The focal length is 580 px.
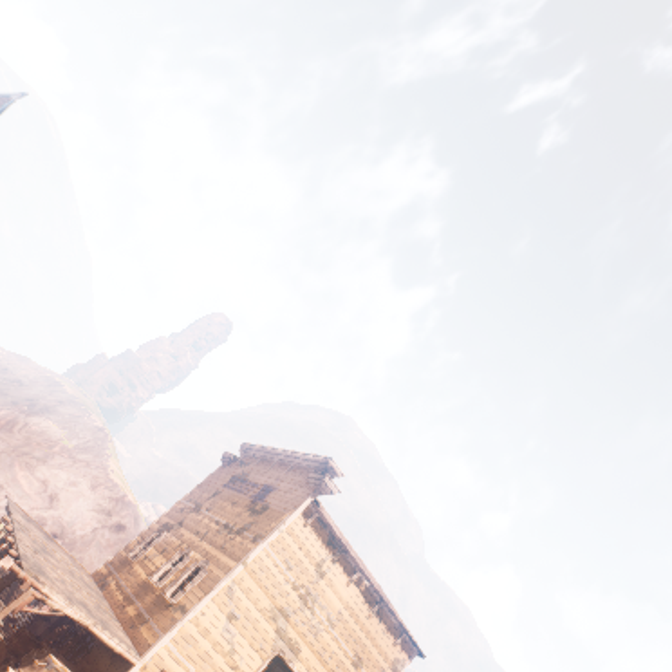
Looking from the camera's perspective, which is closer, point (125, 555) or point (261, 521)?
point (261, 521)

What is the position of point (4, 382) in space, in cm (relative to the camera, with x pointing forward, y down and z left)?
(7485, 614, 4050)

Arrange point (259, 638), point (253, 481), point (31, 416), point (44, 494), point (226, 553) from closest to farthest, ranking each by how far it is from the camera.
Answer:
point (259, 638) → point (226, 553) → point (253, 481) → point (44, 494) → point (31, 416)

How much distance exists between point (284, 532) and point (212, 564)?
2807 mm

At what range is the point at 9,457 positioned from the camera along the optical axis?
57.8 metres

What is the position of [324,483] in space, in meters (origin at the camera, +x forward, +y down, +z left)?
(20.36, 5.33, 0.35)

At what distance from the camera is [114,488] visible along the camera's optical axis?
61881 mm

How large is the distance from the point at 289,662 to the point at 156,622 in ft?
15.2

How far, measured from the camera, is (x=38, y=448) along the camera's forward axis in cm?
6109

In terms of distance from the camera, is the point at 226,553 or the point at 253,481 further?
the point at 253,481

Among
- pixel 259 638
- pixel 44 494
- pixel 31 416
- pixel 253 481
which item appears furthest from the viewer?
pixel 31 416

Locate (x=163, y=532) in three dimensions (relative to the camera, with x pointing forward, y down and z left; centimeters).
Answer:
(2533, 864, 738)

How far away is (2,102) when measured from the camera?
138ft

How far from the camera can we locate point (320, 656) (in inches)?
783

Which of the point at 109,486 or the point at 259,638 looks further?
the point at 109,486

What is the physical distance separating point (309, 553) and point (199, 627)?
13.8ft

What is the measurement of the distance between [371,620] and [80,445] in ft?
179

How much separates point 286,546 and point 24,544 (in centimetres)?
851

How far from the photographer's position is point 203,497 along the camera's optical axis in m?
26.5

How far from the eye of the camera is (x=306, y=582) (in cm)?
1991

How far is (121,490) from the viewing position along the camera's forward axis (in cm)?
6292

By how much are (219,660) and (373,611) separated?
5806 mm

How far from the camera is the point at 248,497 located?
23.5 m
